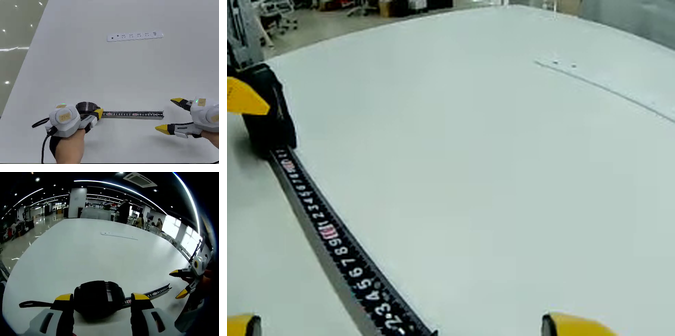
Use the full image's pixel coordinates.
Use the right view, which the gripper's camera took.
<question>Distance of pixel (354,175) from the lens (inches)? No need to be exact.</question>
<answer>10 inches.</answer>
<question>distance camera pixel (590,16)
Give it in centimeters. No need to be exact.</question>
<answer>96 centimeters.</answer>
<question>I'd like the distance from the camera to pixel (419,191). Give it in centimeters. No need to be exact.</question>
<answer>24 centimeters.</answer>
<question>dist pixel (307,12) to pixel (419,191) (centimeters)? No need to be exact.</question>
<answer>609 centimeters.</answer>
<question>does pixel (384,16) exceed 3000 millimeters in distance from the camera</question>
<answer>Yes.</answer>
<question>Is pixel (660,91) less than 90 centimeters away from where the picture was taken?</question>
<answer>Yes.</answer>
